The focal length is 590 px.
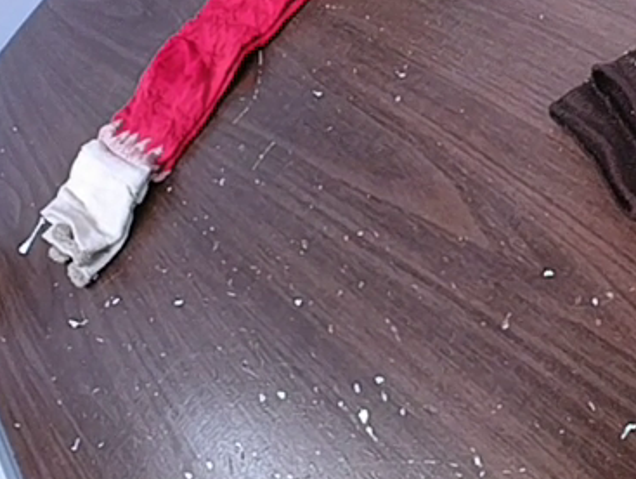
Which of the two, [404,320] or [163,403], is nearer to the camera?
[404,320]

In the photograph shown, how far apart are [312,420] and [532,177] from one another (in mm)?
135

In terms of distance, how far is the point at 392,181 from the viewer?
26.4cm

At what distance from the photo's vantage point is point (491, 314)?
0.216 metres

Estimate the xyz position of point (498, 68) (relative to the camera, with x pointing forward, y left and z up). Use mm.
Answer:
(262, -84, 82)

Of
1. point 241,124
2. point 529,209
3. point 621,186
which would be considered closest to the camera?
point 621,186

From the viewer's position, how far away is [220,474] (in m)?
0.244

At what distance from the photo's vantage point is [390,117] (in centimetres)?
28.0

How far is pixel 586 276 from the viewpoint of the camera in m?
0.204

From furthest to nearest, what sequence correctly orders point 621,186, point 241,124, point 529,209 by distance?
point 241,124
point 529,209
point 621,186

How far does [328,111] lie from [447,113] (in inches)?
2.59

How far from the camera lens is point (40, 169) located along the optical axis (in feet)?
1.411

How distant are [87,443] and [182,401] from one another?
72 mm

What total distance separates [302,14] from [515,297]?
22.5 cm

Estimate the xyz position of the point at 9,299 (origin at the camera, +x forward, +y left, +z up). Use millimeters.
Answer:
(382, 222, -40)

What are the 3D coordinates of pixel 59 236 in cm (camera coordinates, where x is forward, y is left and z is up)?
(35.1, 16.4, 0.3)

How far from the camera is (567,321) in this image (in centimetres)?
20.1

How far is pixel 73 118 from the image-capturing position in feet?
1.430

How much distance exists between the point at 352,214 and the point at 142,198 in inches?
5.72

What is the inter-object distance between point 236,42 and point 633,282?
10.33 inches

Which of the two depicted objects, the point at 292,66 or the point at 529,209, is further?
the point at 292,66

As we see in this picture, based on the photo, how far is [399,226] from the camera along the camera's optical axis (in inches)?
9.93
